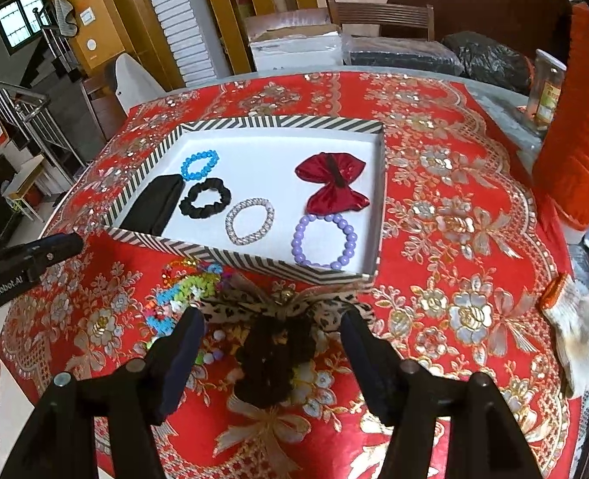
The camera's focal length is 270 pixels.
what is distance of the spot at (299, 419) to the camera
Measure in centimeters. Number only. 16.8
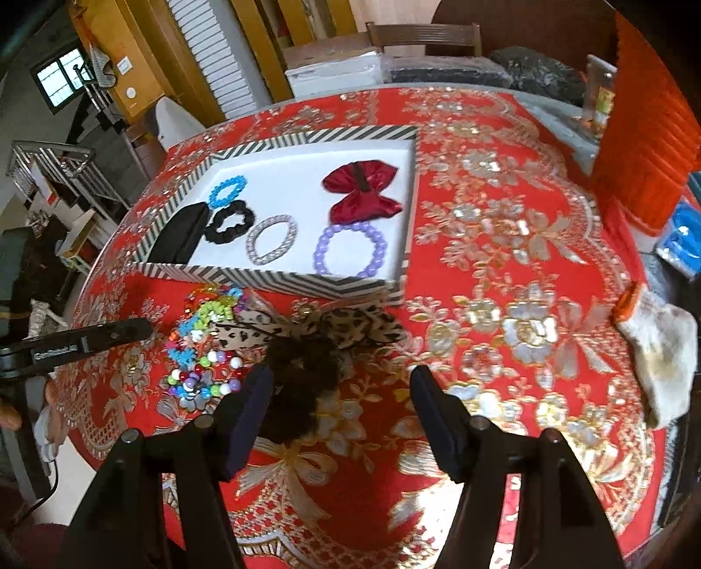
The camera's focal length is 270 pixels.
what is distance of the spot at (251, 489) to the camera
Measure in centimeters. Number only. 14.8
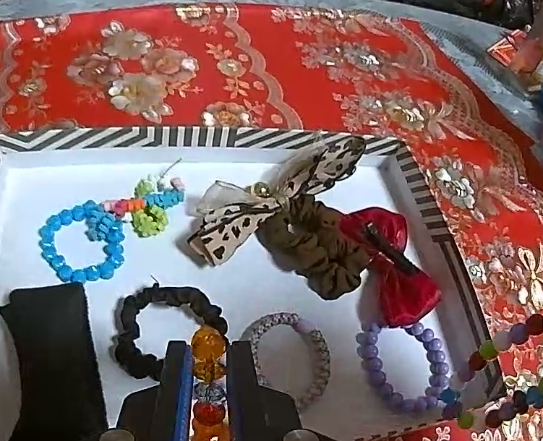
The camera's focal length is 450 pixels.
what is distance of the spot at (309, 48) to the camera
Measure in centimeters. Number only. 50.1
